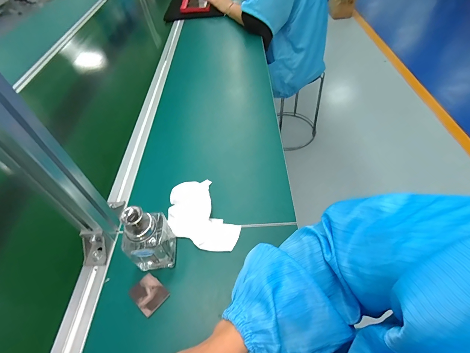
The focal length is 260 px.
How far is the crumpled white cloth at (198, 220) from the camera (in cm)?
43.0
